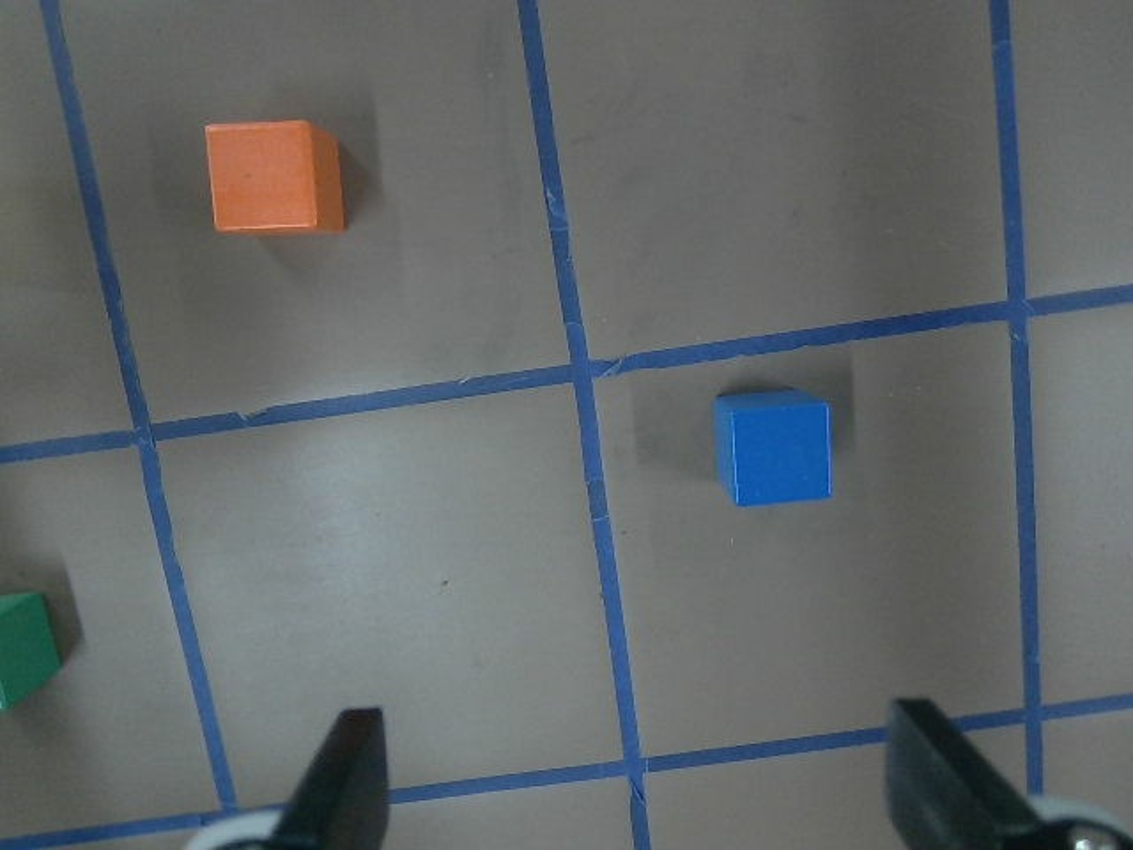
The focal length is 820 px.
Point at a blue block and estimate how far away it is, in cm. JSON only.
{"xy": [772, 434], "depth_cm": 40.4}
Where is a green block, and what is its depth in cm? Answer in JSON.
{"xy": [29, 656], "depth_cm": 45.7}
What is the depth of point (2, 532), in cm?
46.9
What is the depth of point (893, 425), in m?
0.455
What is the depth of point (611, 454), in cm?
45.9
